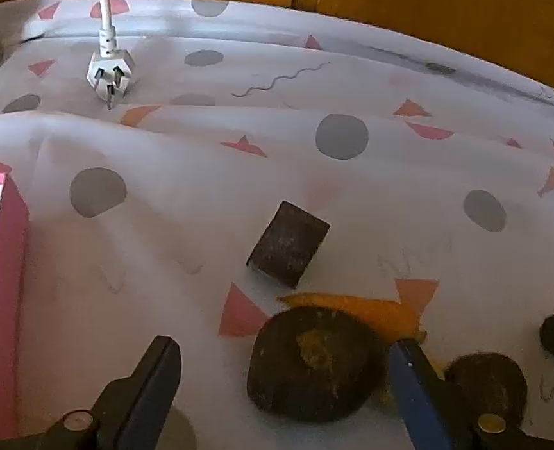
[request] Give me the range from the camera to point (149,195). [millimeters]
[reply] I'd estimate 183 mm.
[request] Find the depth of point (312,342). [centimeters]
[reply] I'd estimate 13.1 cm.
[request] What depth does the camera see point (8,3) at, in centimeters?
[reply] Somewhere near 28.6 cm.
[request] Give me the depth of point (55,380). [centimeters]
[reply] The camera is 12.5 cm from point (55,380).
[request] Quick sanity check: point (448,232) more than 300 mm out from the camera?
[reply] no
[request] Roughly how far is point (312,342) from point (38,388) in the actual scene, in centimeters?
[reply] Best guess: 10.6 cm.
